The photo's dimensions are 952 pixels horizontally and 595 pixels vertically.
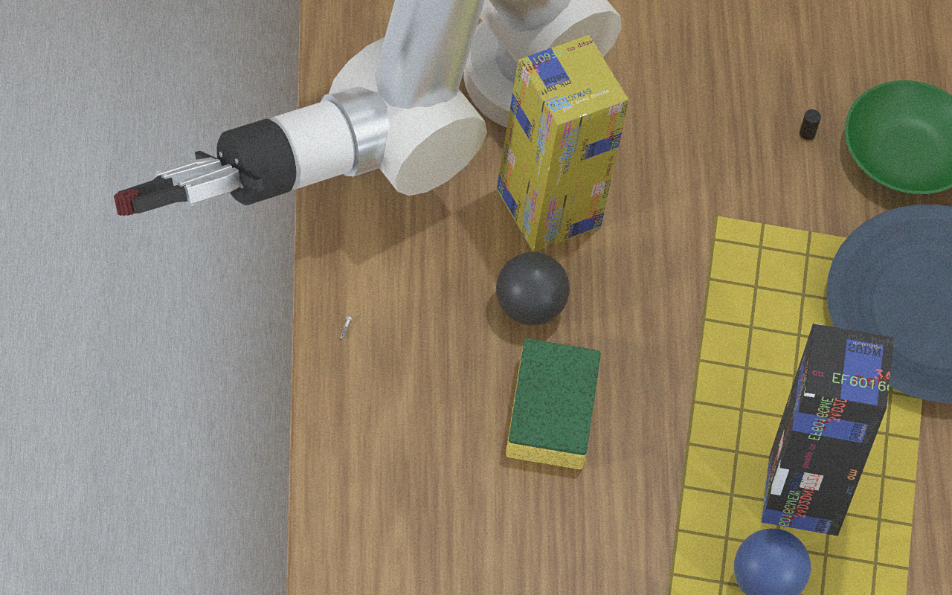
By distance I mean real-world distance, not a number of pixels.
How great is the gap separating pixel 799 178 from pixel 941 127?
152 millimetres

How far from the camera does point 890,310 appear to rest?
3152mm

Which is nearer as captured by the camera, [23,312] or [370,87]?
[370,87]

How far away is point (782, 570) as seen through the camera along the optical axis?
293.5 cm

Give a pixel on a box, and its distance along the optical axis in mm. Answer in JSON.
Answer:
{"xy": [827, 428], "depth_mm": 2876}

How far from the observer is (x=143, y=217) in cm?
405.7

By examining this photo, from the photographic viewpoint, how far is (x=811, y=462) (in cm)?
292.6

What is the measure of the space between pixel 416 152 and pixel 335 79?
0.354 ft

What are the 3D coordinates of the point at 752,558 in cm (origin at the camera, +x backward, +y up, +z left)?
(-294.2, -22.4, -23.7)

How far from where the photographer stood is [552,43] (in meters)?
3.10

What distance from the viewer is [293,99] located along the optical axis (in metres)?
4.17

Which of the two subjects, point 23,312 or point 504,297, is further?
point 23,312

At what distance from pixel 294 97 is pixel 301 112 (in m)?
1.14

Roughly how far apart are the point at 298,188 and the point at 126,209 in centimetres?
24.8

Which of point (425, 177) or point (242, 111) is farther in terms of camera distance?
point (242, 111)

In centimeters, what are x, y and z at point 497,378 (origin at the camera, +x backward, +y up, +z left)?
(-308.3, -7.3, -1.9)

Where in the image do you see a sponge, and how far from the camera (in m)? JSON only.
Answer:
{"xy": [553, 404], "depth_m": 3.036}

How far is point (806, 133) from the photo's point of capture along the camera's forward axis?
3.24 m

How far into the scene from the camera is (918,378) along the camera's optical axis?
122.30 inches
